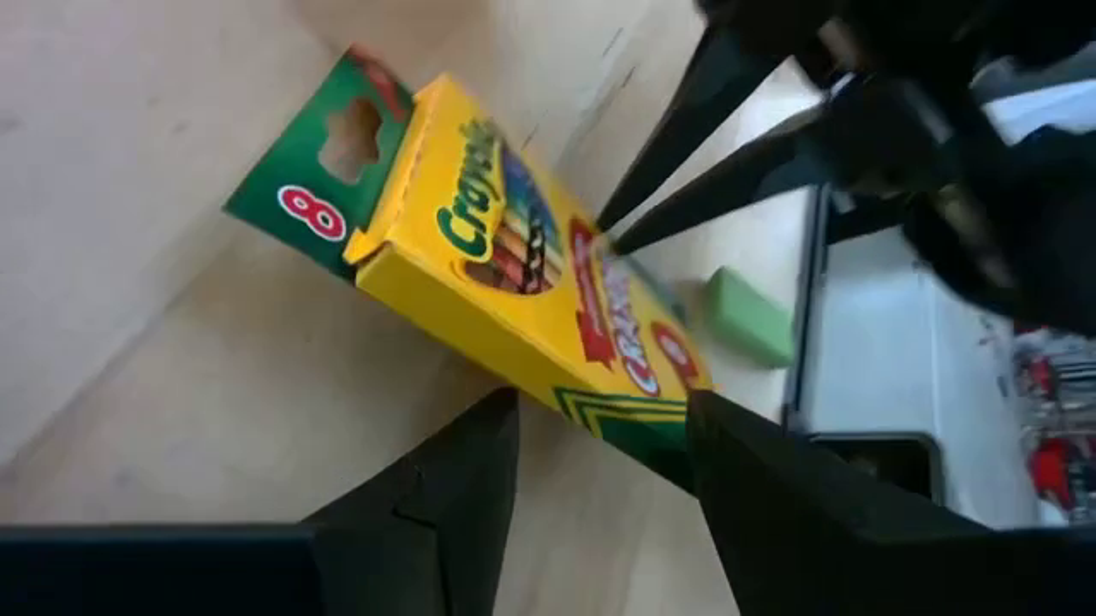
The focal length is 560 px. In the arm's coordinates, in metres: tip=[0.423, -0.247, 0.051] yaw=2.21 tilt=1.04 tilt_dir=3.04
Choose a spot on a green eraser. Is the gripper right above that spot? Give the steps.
Green eraser: pixel (747, 319)
Going straight down, the gripper lands at: (604, 410)
Gap right in the image ≈ 0.099 m
Gap up in the image ≈ 0.046 m
Image right, in the arm's axes = (cos(yaw), sin(yaw)) = (cos(2.21), sin(2.21)) = (-0.597, 0.803)
Image up, in the arm's axes = (-sin(yaw), cos(yaw)) = (-0.803, -0.597)
Move = gap right × image right + gap up × image up = 0.099 × (-0.597, 0.803) + 0.046 × (-0.803, -0.597) = (-0.096, 0.052) m
New position = tip + move = (0.423, -0.247) + (-0.096, 0.052) = (0.327, -0.195) m
Distance to move = √((-0.096)² + 0.052²) = 0.109 m
Lined up (within 0.02 m)? 0.109 ≥ 0.02, so no
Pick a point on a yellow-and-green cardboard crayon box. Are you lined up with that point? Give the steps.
Yellow-and-green cardboard crayon box: pixel (473, 247)
Going straight down, the gripper lands at: (604, 410)
Gap right in the image ≈ -0.032 m
Gap up in the image ≈ 0.024 m
Image right, in the arm's axes = (cos(yaw), sin(yaw)) = (cos(2.21), sin(2.21)) = (-0.597, 0.803)
Image up, in the arm's axes = (-sin(yaw), cos(yaw)) = (-0.803, -0.597)
Move = gap right × image right + gap up × image up = -0.032 × (-0.597, 0.803) + 0.024 × (-0.803, -0.597) = (0.000, -0.040) m
New position = tip + move = (0.423, -0.247) + (0.000, -0.040) = (0.423, -0.287) m
Distance to move = √(0.000² + (-0.040)²) = 0.040 m
Lined up (within 0.02 m)? 0.040 ≥ 0.02, so no
